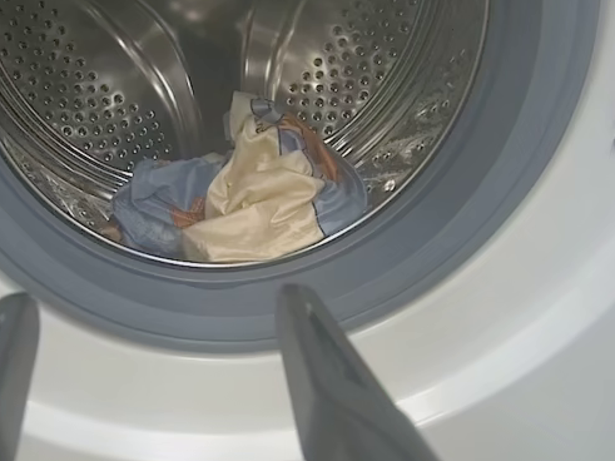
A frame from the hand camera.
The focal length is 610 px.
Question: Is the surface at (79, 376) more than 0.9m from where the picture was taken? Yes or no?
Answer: No.

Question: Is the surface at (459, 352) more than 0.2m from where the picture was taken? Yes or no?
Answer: Yes.

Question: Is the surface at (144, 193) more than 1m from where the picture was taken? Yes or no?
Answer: No.

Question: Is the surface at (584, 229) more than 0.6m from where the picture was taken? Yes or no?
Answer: No.

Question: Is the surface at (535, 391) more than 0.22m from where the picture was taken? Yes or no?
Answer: Yes.

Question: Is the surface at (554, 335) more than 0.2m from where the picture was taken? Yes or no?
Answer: Yes.

